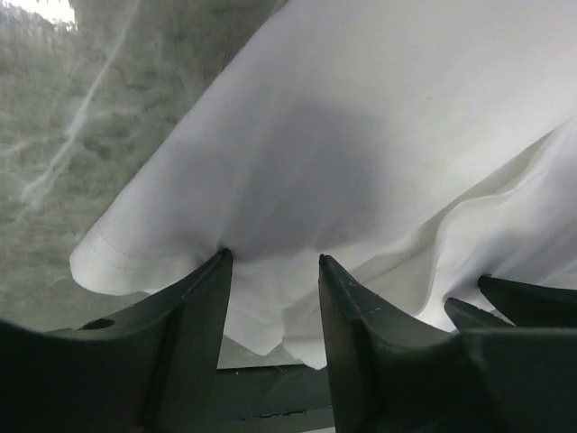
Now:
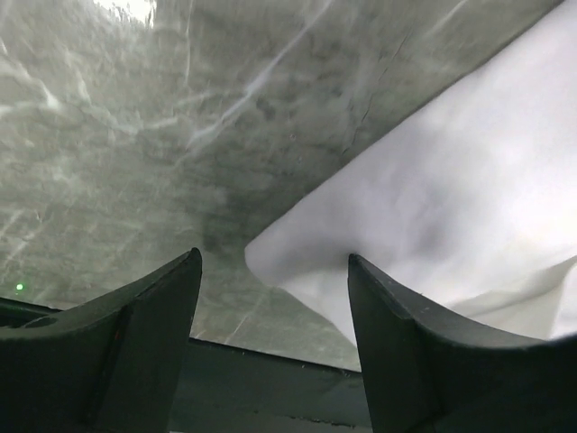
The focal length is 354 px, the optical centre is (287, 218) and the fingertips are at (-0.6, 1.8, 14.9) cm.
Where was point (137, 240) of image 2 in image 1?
[6, 301]
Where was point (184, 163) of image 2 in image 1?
[27, 218]
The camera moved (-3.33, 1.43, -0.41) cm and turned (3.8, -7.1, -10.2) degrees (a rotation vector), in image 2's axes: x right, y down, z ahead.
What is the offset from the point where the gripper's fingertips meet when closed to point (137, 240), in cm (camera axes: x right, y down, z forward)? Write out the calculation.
Match in image 1: (6, 301)
Lens distortion: small
Corrected for the turn = (6, 301) rotated by (-3.8, 7.1, 10.2) degrees = (57, 274)
Shift in x = 57 - 137 = -80 px
Pixels from centre = 57 - 287 = -230 px
Depth = (focal length * move right - pixels from centre * move ahead) / shift = (354 * (-3.33) - (-230) * (-0.41)) / (-80) = (-1178.82 - 94.3) / (-80) = -1273.12 / (-80) = 15.9 cm
Right of the camera = (x - centre x) * depth / focal length = (137 - 287) * 15.9 / 354 = -6.7 cm
Down from the camera = (y - centre y) * depth / focal length = (240 - 218) * 15.9 / 354 = 1.0 cm
From the fingertips = (right, down, depth) - fingertips = (-6.7, 1.0, 15.9) - (-0.6, 1.8, 14.9) = (-6.1, -0.8, 1.0) cm
Is that point where the fingertips would close? no
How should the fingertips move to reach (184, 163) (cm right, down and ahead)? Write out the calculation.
Match in image 1: (27, 218)
Lens distortion: small
Corrected for the turn = (27, 218) rotated by (-3.8, 7.1, 10.2) degrees = (91, 202)
Shift in x = 91 - 184 = -93 px
Pixels from centre = 91 - 287 = -196 px
Depth = (focal length * move right - pixels from centre * move ahead) / shift = (354 * (-3.33) - (-196) * (-0.41)) / (-93) = (-1178.82 - 80.36) / (-93) = -1259.18 / (-93) = 13.5 cm
Right of the camera = (x - centre x) * depth / focal length = (184 - 287) * 13.5 / 354 = -3.9 cm
Down from the camera = (y - centre y) * depth / focal length = (163 - 218) * 13.5 / 354 = -2.1 cm
From the fingertips = (right, down, depth) - fingertips = (-3.9, -2.1, 13.5) - (-0.6, 1.8, 14.9) = (-3.3, -3.9, -1.4) cm
Is that point where the fingertips would close? no
